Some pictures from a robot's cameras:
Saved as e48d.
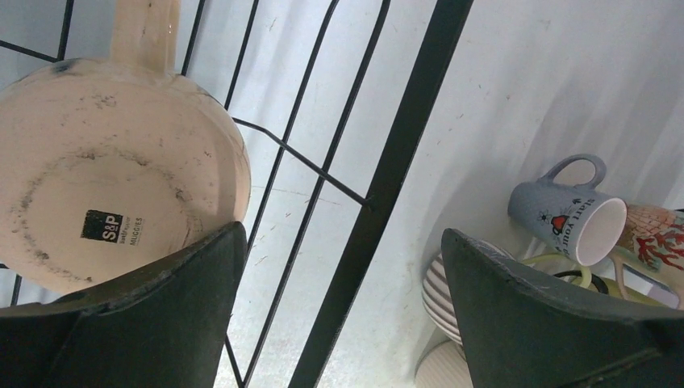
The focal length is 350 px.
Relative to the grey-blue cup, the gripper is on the left.
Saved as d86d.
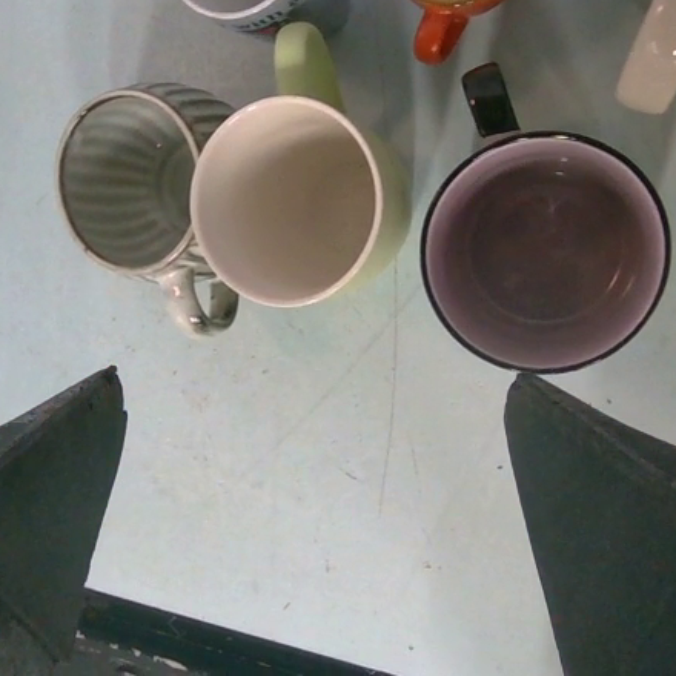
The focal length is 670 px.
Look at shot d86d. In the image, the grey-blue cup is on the left.
